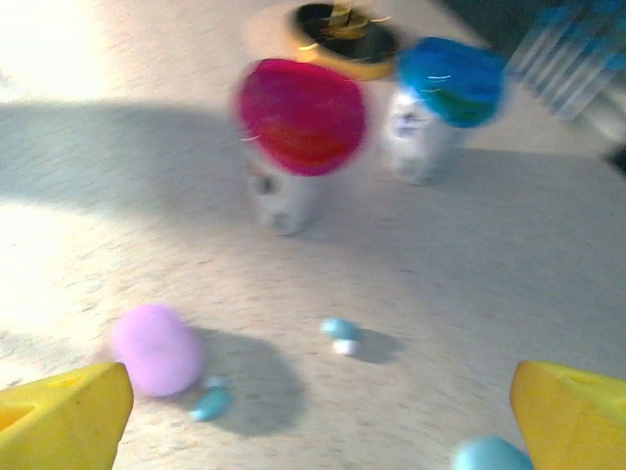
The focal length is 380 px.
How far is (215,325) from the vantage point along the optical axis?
0.861ft

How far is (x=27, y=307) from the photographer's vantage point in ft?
0.800

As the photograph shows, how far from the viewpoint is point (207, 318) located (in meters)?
0.264

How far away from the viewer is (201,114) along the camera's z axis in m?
0.382

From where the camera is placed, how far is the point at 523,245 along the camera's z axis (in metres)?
0.368

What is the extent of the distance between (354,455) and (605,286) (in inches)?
11.59

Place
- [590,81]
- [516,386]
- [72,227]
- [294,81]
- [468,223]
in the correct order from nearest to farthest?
[516,386]
[294,81]
[72,227]
[468,223]
[590,81]

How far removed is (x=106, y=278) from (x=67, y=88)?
0.219 m

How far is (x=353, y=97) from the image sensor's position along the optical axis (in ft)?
0.854

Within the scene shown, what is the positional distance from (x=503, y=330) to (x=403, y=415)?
116 mm

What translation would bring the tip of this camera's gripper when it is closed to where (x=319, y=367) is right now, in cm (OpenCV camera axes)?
(0.2, 5.3, 16.7)

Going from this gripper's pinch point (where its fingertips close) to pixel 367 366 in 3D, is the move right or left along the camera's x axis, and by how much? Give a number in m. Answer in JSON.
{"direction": "right", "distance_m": 0.036}

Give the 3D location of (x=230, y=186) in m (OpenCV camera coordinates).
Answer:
(-0.074, -0.046, 0.336)

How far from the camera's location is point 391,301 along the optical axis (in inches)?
11.91

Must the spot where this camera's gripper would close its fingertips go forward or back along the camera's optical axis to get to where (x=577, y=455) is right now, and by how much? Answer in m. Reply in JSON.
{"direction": "back", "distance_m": 0.022}

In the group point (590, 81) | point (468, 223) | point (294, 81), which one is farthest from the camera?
point (590, 81)

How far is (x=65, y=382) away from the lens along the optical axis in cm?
8.0

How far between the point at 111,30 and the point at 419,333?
0.461 metres

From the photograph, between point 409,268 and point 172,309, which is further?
point 409,268

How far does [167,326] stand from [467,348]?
0.711ft

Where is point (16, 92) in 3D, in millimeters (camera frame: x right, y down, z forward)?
(-274, -134, 348)

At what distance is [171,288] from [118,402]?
7.51 inches

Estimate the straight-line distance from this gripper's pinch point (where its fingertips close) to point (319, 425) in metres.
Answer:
0.168

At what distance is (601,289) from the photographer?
356 mm

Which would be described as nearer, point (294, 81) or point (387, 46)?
point (294, 81)

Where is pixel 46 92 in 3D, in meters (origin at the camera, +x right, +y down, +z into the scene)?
(-0.252, -0.138, 0.356)

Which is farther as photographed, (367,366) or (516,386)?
(367,366)
